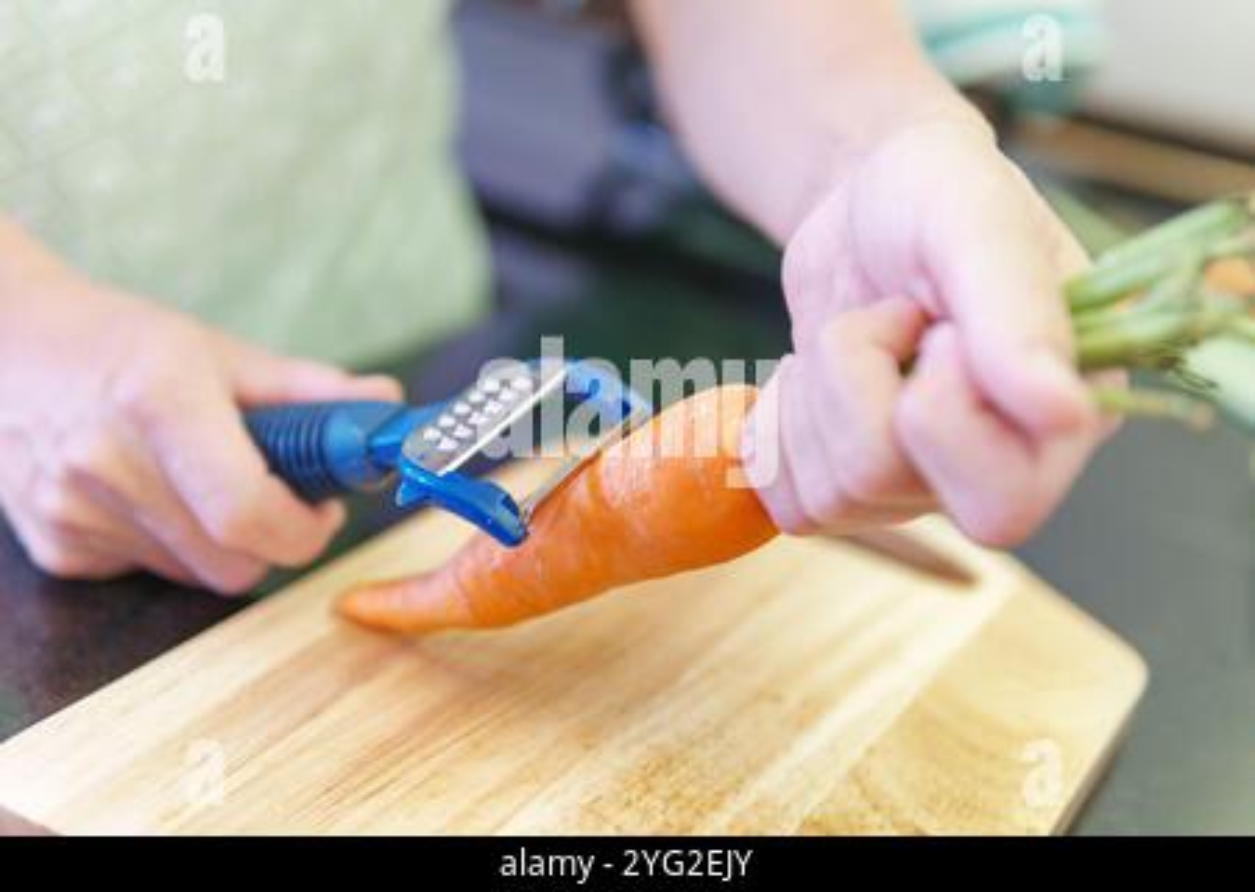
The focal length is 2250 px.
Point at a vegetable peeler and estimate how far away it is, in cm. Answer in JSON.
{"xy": [442, 441], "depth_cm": 71.0}
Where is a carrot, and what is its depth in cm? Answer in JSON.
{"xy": [595, 528], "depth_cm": 72.2}
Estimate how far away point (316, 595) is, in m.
0.790
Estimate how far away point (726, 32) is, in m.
0.868
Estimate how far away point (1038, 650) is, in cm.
81.2
